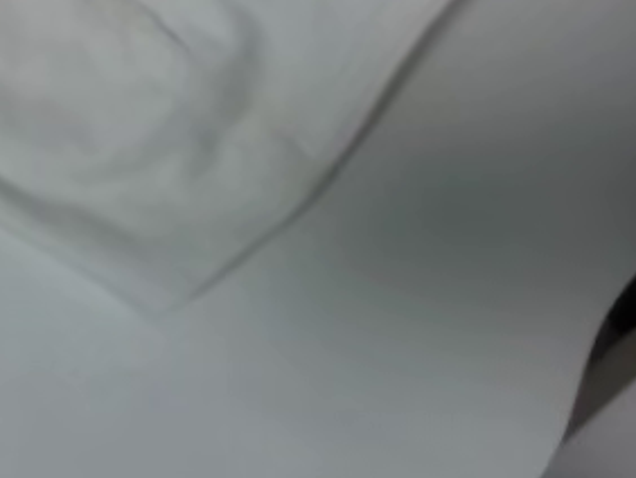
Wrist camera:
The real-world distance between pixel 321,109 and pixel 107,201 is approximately 2 in.
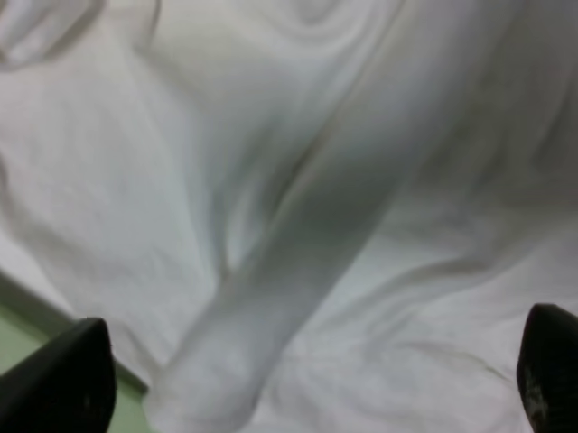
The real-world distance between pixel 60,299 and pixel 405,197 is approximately 6 in.
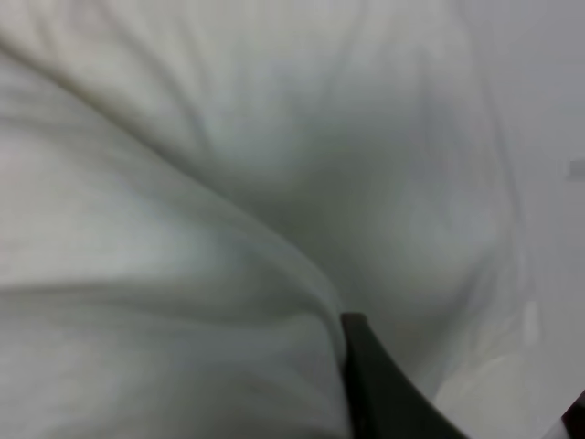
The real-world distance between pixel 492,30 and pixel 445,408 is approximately 7 in.
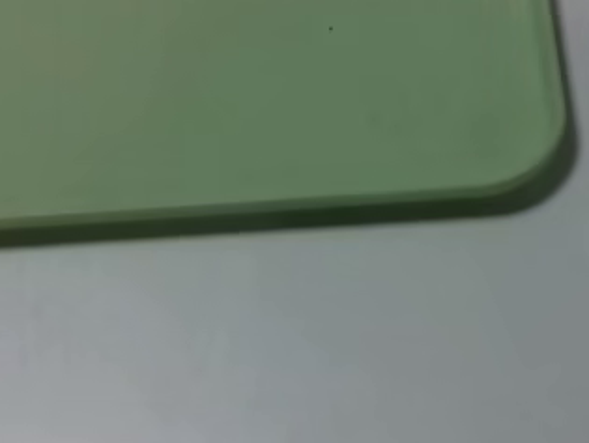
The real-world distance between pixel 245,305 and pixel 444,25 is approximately 6 in.
